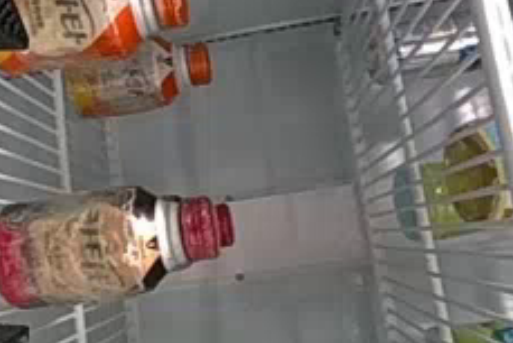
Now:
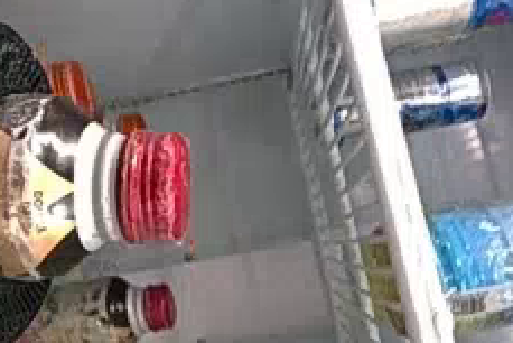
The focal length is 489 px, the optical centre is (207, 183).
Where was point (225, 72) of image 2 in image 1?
[276, 17]
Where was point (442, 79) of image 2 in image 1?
hidden
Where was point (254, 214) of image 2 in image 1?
[296, 157]
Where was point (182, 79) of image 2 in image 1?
[235, 22]
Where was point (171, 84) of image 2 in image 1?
[223, 26]
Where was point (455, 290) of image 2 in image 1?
out of view
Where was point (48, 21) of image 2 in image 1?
out of view
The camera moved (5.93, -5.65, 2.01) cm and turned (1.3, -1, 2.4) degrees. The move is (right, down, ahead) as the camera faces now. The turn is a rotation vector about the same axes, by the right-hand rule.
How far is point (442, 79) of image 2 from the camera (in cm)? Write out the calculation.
Same point in image 1: hidden, so can't triangulate
Depth ≈ 38.2 cm
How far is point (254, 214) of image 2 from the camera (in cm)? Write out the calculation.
Same point in image 1: (296, 157)
Lens distortion: small
Without the rotation = (296, 157) rotated by (-1.3, 1, -2.4) degrees = (304, 164)
Shift in x = 304 - 254 = 50 px
Pixels from centre = 304 - 207 = 97 px
Depth = (focal length · move right - pixels from centre · move ahead) / shift = (489 · 5.93 - 97 · 2.01) / 50 = (2899.77 - 194.97) / 50 = 2704.8 / 50 = 54.1 cm
